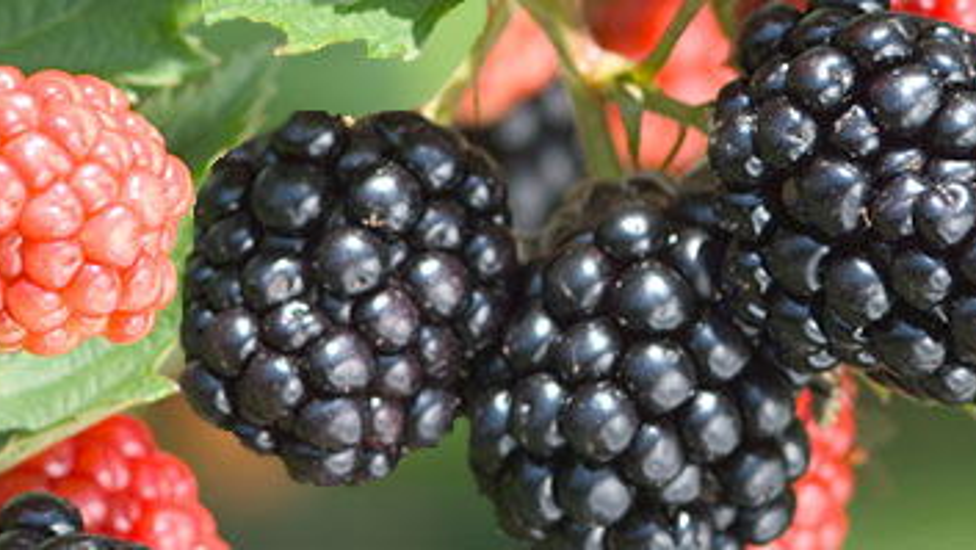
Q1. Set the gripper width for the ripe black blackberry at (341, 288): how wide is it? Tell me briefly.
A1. Best guess: 2.1 centimeters.

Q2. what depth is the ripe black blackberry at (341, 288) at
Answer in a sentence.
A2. It's about 24.6 centimeters away.

